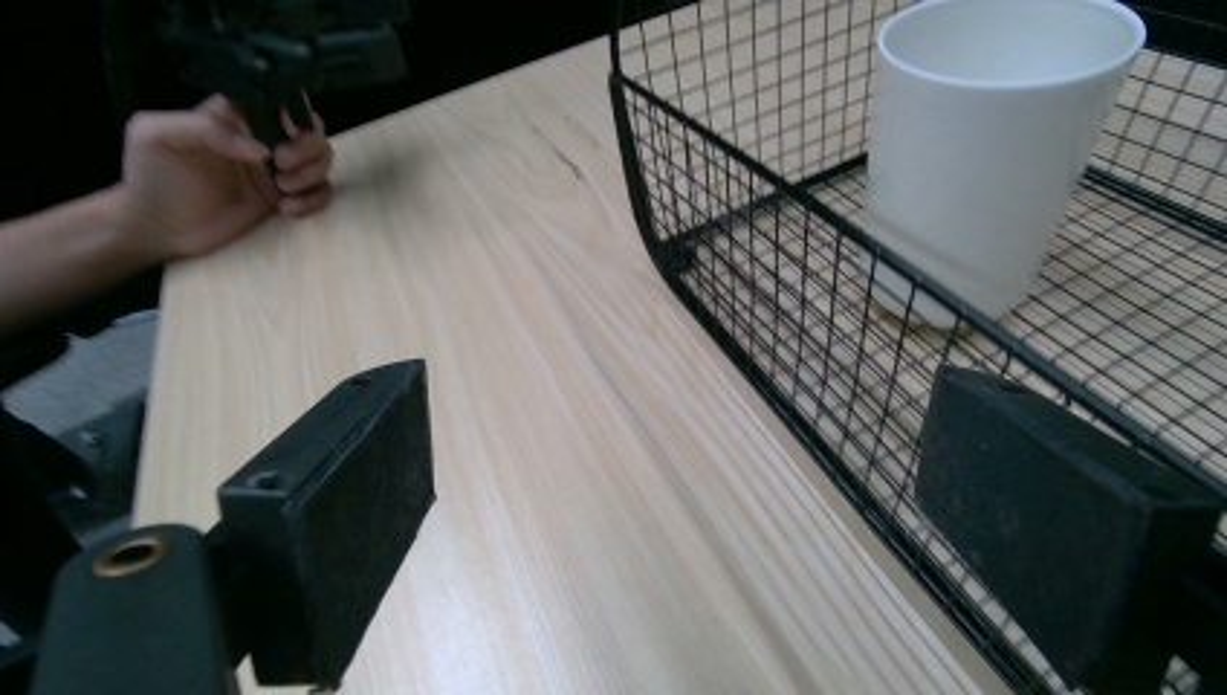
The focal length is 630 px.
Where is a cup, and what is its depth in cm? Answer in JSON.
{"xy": [959, 123], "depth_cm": 18.4}
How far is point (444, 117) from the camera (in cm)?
49.3
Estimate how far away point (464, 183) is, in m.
0.416
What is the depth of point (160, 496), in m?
0.275
